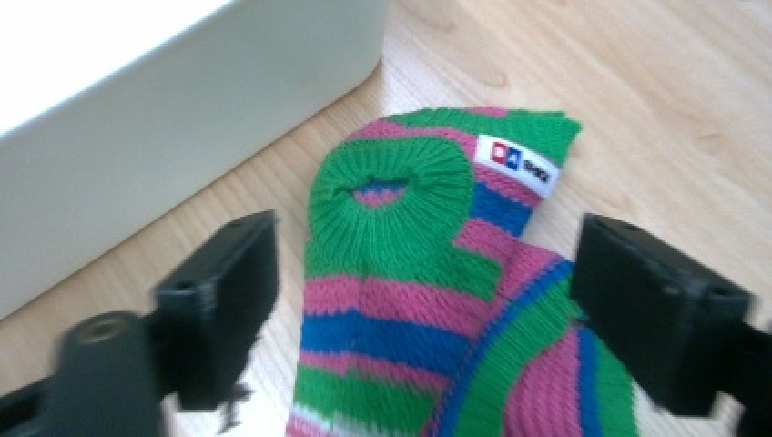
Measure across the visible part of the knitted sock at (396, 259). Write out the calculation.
Real size ~ 7.6 cm
Opposite edges: (310, 218), (491, 306)
Size in the image = sqrt((491 - 310)**2 + (306 - 218)**2) = 201 px
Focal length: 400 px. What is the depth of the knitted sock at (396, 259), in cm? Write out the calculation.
Distance = focal length * real size / size in the image = 400 * 7.6 / 201 = 15.1 cm
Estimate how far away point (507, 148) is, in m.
0.152
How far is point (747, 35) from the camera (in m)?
0.215
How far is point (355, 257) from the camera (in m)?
0.147
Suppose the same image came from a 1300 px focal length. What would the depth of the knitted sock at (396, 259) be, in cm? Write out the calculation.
Distance = focal length * real size / size in the image = 1300 * 7.6 / 201 = 49.2 cm
